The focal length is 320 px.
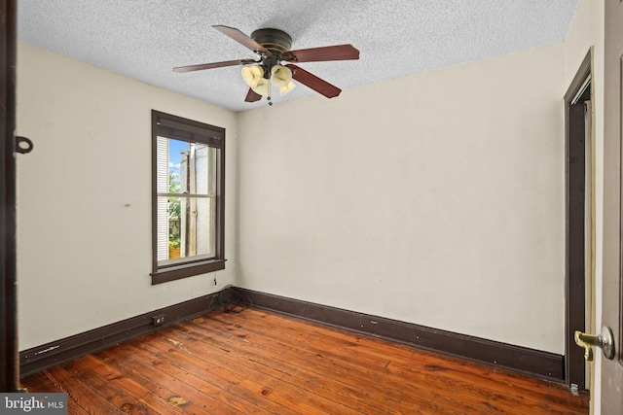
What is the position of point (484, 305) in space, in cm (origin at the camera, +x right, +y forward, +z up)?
(144, 267, -82)

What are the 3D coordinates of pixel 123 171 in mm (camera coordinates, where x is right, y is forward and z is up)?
(-1816, 3104, 347)

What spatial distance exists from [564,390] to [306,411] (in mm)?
1809

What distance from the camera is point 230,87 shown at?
11.2ft

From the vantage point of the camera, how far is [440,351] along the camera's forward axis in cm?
283

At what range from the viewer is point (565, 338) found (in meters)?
2.33

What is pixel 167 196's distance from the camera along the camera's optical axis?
364 centimetres

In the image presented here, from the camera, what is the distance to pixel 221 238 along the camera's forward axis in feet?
13.6

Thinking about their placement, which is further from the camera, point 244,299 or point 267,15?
point 244,299

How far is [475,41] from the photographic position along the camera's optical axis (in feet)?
7.82

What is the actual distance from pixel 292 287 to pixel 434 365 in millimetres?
1741

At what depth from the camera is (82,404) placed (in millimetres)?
2098

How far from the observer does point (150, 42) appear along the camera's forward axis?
96.2 inches

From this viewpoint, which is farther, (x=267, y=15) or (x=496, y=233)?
(x=496, y=233)

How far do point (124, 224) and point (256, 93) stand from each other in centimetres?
183

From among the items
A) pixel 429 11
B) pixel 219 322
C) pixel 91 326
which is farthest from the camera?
pixel 219 322

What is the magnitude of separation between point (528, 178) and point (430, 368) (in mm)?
1680

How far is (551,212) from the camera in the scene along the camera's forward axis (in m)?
2.41

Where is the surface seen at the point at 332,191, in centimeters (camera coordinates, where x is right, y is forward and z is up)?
(23, 350, 17)

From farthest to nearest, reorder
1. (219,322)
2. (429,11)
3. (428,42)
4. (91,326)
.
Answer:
1. (219,322)
2. (91,326)
3. (428,42)
4. (429,11)

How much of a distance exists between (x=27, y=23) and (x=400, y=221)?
3218mm

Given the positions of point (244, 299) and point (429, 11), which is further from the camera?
point (244, 299)

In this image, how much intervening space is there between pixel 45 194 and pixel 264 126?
231 cm
